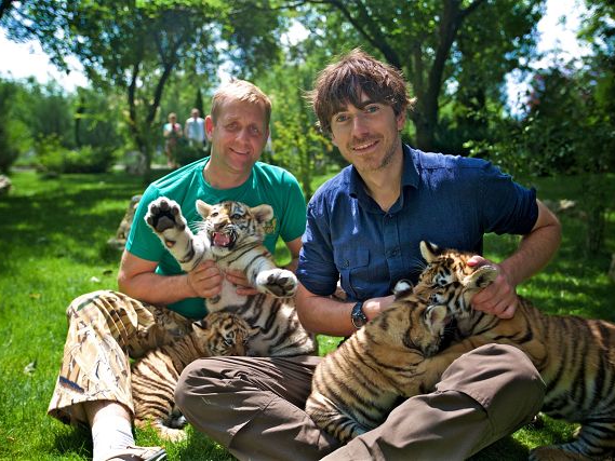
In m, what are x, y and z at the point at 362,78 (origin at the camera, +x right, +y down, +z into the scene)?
(0.26, -0.73, 2.78)

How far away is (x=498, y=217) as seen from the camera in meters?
2.81

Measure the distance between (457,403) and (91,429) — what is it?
1.83 meters

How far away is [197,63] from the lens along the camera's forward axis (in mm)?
21129

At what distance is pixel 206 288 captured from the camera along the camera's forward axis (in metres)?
3.24

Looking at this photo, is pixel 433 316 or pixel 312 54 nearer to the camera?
pixel 433 316

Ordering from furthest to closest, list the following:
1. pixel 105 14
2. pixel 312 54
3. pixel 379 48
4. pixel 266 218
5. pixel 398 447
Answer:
1. pixel 312 54
2. pixel 105 14
3. pixel 379 48
4. pixel 266 218
5. pixel 398 447

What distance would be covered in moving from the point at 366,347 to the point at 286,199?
1335mm

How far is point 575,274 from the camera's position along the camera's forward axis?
21.3 feet

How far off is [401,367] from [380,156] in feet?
3.19

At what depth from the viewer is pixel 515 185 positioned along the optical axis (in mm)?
2827

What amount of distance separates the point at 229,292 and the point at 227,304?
0.26 feet

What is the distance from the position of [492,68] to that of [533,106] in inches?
217

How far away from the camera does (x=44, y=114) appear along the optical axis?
1784 inches

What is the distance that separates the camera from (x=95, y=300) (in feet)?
10.3

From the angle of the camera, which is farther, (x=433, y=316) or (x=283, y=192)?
(x=283, y=192)

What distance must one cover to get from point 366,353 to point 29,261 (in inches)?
257

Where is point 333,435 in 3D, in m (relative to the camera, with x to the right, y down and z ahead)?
(0.12, 0.92, 2.58)

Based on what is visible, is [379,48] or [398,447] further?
[379,48]

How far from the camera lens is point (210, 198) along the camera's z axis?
3.52 metres

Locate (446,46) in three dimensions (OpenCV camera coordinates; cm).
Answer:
(249, -328, 1037)

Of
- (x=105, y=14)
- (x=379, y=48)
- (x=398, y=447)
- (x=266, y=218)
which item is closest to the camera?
(x=398, y=447)

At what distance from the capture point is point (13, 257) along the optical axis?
8.00 metres
